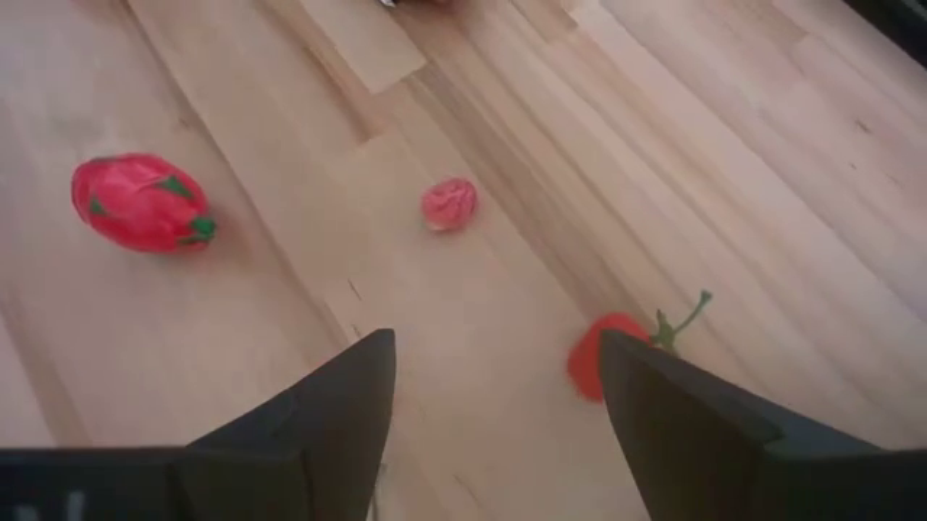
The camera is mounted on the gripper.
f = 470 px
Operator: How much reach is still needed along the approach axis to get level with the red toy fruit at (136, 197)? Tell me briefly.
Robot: 11.8 centimeters.
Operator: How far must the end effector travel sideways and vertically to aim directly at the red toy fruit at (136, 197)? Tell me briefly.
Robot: Go 16.2 centimeters left and 0.7 centimeters up.
